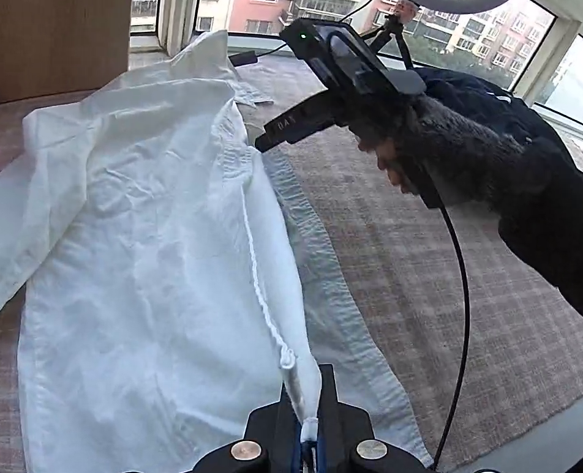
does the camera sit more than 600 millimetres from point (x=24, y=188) Nope.
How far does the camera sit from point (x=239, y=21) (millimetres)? Close to 631 millimetres.
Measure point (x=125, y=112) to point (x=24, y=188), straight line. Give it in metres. Estimated: 0.140 metres.
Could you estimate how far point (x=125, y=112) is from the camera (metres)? Roughly 0.381 metres.
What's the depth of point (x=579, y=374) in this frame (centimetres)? Roughly 34.3 centimetres from the viewpoint.
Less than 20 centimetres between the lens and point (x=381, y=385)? Nope.
